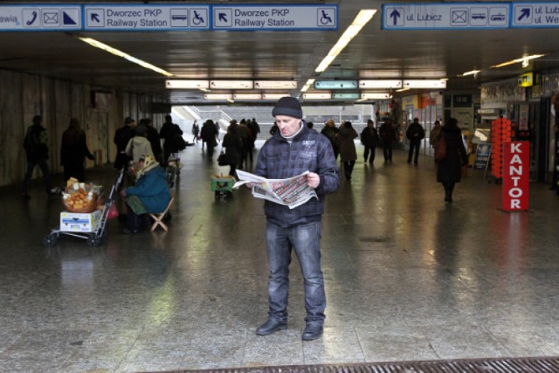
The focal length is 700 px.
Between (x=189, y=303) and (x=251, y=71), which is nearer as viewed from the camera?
(x=189, y=303)

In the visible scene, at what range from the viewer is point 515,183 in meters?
11.5

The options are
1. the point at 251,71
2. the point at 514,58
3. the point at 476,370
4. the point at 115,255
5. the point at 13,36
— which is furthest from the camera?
the point at 251,71

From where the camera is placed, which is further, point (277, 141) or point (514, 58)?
point (514, 58)

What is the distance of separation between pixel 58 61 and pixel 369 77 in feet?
33.0

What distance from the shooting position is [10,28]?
876 cm

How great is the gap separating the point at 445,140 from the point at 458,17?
4424mm

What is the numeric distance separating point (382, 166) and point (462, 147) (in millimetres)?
10297

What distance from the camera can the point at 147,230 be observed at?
32.9ft

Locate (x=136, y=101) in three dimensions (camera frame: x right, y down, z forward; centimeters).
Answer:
(-661, -392, 3222)

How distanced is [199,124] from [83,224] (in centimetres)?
5575

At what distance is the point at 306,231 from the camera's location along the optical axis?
4.99 metres

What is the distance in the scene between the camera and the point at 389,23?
8.91m

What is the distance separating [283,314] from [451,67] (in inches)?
546

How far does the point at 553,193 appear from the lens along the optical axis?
14.5m

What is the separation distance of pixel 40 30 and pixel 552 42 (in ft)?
27.9

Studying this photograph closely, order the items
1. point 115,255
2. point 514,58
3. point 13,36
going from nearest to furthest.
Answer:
1. point 115,255
2. point 13,36
3. point 514,58

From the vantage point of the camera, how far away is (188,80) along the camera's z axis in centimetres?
2212

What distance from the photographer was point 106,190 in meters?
15.8

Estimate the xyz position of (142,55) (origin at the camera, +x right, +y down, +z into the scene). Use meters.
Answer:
(-2.81, -2.69, 14.32)

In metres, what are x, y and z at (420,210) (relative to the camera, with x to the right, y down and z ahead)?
(2.46, 0.41, 12.14)

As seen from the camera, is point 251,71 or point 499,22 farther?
point 251,71

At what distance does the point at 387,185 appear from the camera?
16578mm
